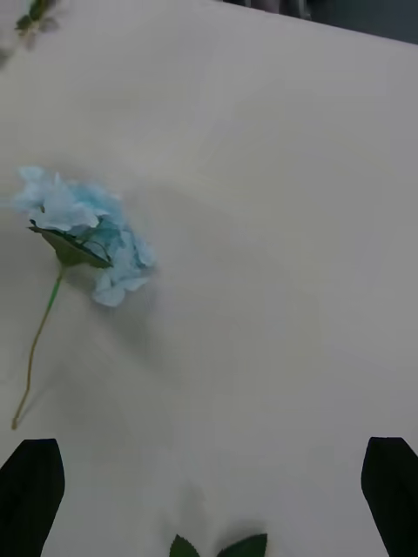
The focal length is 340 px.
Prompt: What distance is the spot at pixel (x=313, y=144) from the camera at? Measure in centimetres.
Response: 39.1 centimetres.

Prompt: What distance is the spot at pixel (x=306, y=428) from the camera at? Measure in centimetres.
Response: 31.6 centimetres.

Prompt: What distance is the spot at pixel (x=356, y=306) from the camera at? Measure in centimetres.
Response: 33.1 centimetres.

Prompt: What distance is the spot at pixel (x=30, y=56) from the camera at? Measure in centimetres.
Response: 61.3 centimetres.

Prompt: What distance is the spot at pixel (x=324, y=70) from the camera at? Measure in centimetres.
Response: 41.3 centimetres.

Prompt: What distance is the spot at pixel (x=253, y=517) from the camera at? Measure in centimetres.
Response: 31.0 centimetres.

